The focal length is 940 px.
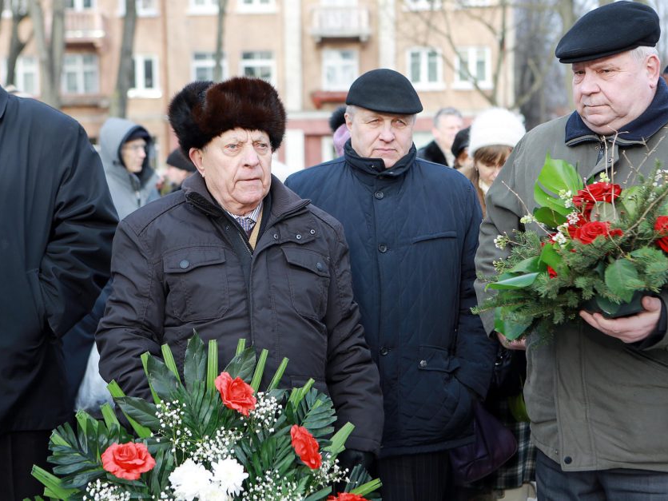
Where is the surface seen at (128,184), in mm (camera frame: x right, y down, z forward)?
(-1692, -539, 7773)

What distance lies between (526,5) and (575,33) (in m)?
18.0

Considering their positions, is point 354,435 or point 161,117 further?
point 161,117

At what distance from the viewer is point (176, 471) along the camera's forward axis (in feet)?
8.80

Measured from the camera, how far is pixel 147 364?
3.02m

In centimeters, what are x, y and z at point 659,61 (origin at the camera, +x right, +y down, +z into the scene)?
(114, -66, 330)

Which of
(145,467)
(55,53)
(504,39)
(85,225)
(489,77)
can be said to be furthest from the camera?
(489,77)

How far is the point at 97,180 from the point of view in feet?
12.6

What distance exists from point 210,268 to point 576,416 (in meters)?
1.36

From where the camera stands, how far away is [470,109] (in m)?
35.9

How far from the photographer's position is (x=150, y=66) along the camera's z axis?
3677 centimetres

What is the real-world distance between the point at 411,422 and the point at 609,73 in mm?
1637

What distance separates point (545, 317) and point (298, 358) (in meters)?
0.87

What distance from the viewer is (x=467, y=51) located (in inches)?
1420

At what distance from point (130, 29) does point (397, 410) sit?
16860 mm

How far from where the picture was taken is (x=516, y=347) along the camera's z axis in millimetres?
3799

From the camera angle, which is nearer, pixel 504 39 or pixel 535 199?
pixel 535 199

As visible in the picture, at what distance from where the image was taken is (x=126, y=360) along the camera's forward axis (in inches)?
125

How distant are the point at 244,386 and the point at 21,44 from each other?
736 inches

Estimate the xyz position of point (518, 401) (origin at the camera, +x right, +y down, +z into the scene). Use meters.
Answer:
(0.89, 0.73, 4.56)

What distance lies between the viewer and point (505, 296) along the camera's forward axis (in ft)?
9.84

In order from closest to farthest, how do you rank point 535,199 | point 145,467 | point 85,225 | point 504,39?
point 145,467 < point 535,199 < point 85,225 < point 504,39

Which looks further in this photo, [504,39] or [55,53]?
[504,39]
